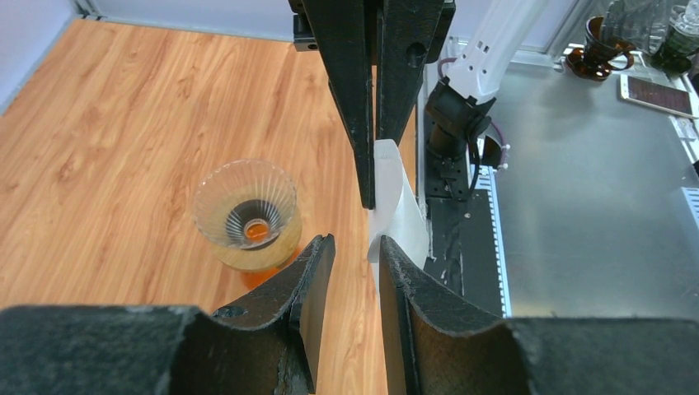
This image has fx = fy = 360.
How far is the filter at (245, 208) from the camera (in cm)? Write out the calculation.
Actual size ≈ 11.4 cm
Edges: (237, 160), (256, 271)
Size in pixels = √((256 − 237)² + (271 − 160)²) = 113 px
Depth = focal length × actual size ÷ size in pixels = 360 × 11.4 ÷ 113 = 36.3 cm
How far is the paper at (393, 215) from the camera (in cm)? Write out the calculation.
Actual size ≈ 2.7 cm
Edges: (368, 215), (421, 216)
Size in pixels = √((421 − 368)² + (216 − 215)²) = 53 px
Depth = focal length × actual size ÷ size in pixels = 360 × 2.7 ÷ 53 = 18.3 cm
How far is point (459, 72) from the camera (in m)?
0.480
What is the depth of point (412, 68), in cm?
13.8
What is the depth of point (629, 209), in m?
0.593
